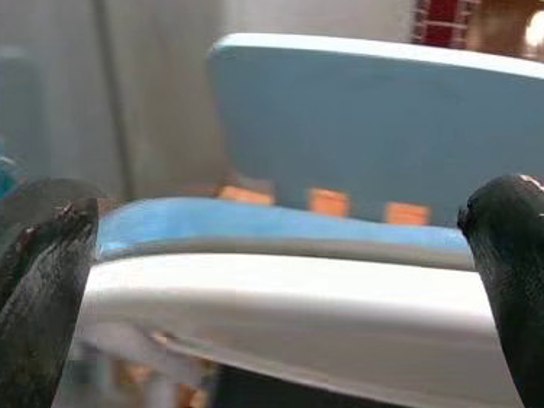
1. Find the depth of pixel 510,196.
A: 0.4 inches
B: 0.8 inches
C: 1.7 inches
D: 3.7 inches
D: 3.7 inches
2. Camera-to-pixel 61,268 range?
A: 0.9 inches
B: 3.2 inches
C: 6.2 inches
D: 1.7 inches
B: 3.2 inches
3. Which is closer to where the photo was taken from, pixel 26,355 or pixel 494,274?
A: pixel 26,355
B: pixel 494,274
A: pixel 26,355
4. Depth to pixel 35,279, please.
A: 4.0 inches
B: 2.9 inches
B: 2.9 inches
